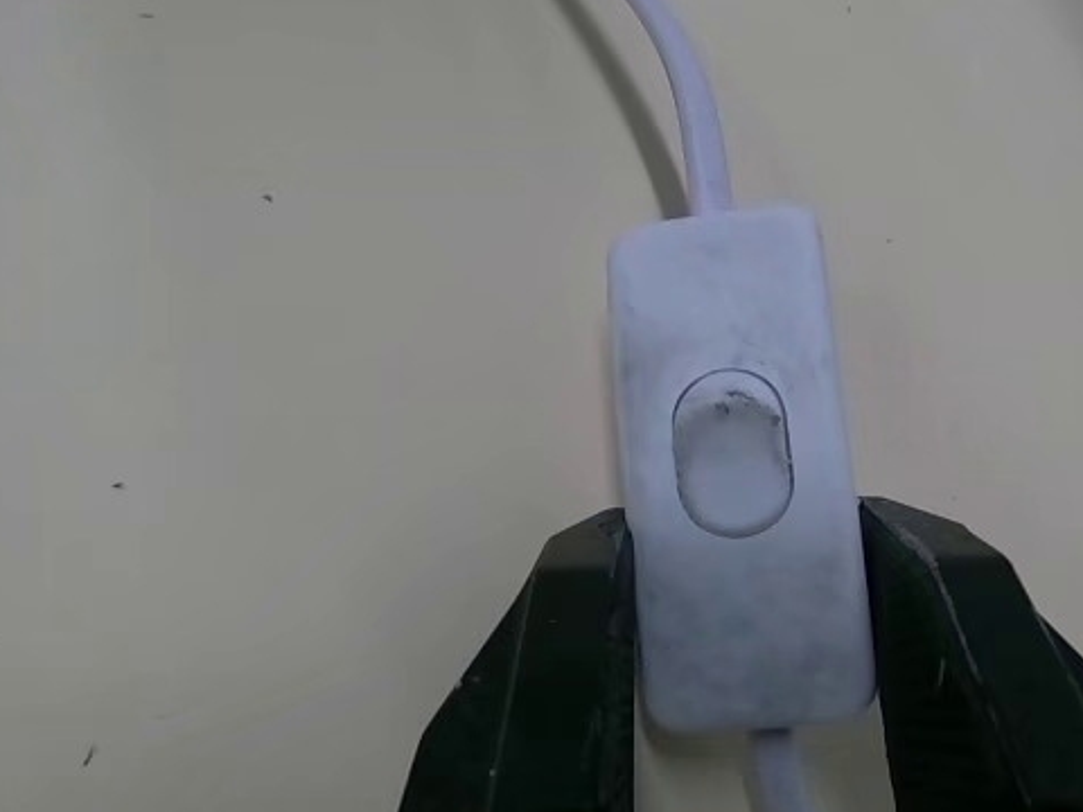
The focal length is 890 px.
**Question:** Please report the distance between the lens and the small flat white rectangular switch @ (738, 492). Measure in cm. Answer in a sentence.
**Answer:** From the viewpoint of this photo, the small flat white rectangular switch @ (738, 492) is 8.9 centimetres away.

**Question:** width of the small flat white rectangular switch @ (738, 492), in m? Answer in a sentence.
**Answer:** The width of the small flat white rectangular switch @ (738, 492) is 0.022 metres.

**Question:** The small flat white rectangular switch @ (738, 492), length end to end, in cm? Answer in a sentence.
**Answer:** In the real world, the longest dimension of the small flat white rectangular switch @ (738, 492) is about 5.2 centimetres.

